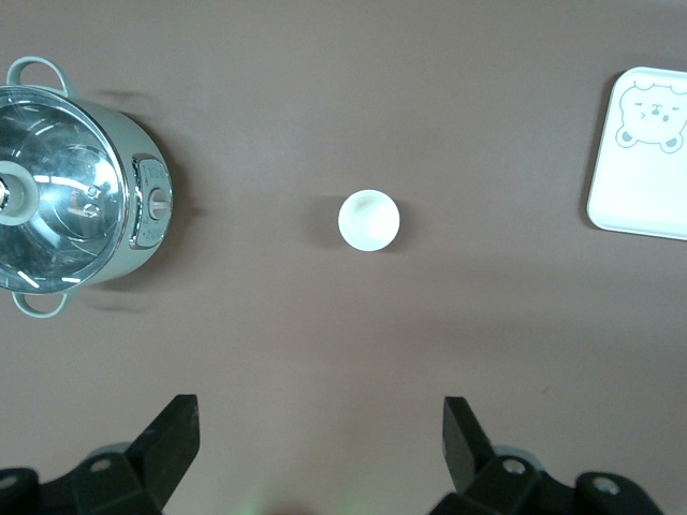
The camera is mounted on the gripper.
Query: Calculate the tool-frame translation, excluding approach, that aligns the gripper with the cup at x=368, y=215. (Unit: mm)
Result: right: 38 mm, up: 90 mm
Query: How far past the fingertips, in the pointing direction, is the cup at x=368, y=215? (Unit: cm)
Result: about 38.4 cm
